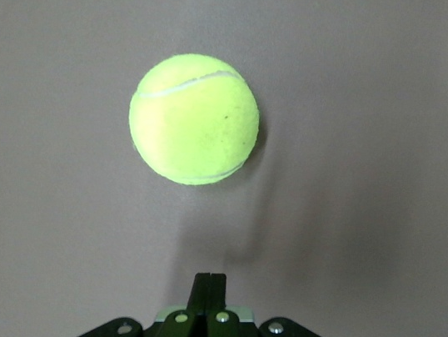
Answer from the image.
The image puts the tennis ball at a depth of 14.6 cm.
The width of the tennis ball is 6.5 cm.
